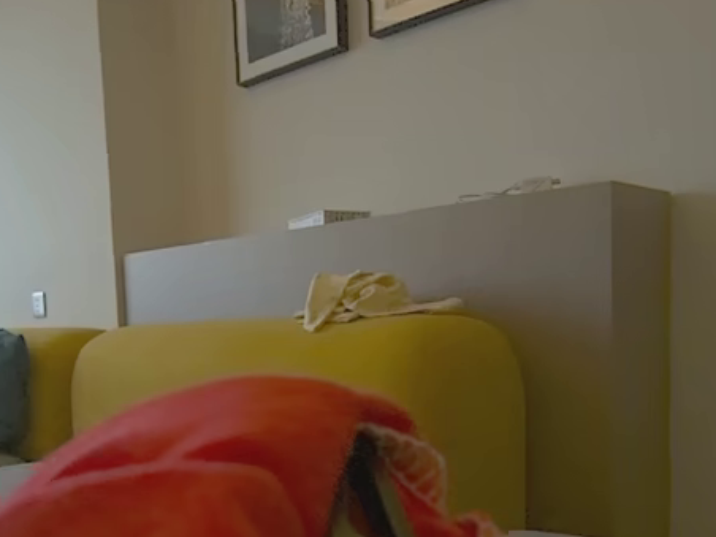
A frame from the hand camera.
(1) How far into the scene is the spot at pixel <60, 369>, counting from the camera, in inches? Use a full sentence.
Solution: Along the camera's viewing axis, the spot at pixel <60, 369> is 74.7 in out.
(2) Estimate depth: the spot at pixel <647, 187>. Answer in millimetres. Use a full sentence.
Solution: The camera is separated from the spot at pixel <647, 187> by 1356 mm.
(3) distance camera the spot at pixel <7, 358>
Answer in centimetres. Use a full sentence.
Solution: The spot at pixel <7, 358> is at a depth of 188.4 cm.
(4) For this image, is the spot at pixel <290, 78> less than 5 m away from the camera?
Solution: Yes
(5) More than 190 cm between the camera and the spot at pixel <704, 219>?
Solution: No
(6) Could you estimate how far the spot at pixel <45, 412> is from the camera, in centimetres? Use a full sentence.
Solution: Measured from the camera, the spot at pixel <45, 412> is 187.8 cm away.
